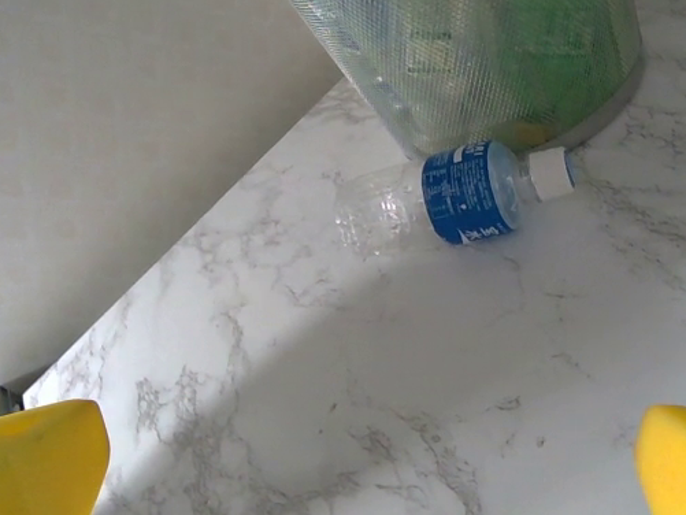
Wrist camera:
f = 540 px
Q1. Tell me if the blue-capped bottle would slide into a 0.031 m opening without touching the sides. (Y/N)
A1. N

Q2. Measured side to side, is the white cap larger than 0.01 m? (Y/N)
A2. Y

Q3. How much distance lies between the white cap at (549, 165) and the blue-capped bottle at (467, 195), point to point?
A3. 0.052 m

